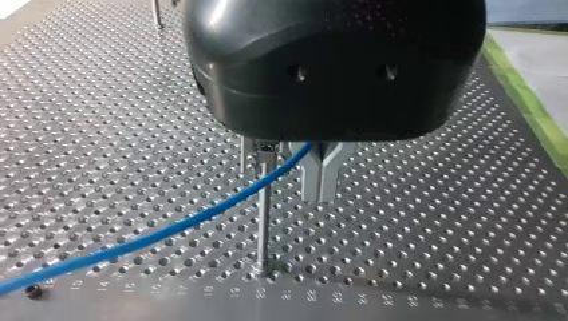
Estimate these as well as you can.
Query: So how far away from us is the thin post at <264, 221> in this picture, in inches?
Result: 11.7
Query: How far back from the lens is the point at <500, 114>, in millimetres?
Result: 555
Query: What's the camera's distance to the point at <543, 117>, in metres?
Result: 0.557
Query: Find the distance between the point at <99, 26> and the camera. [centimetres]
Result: 67.6
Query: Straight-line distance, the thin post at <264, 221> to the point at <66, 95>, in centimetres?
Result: 36.2
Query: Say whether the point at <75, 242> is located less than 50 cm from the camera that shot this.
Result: Yes
